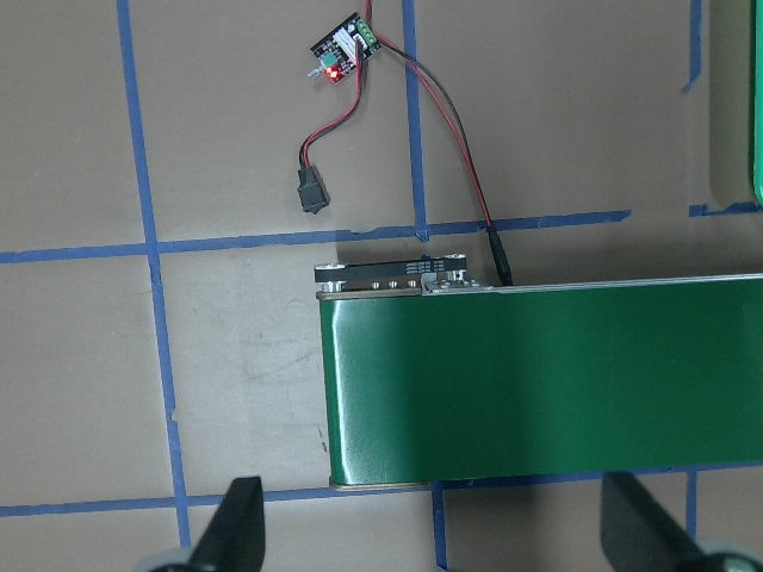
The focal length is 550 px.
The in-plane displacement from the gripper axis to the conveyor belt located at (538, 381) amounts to 11 centimeters right and 5 centimeters down.
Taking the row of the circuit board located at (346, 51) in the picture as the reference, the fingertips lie below it.
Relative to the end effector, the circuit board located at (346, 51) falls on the left.
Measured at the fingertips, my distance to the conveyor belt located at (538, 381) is 29 centimeters.
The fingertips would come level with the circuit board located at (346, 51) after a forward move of 33 centimeters.
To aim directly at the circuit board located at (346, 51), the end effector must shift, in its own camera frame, up.
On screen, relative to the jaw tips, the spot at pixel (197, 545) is lower.
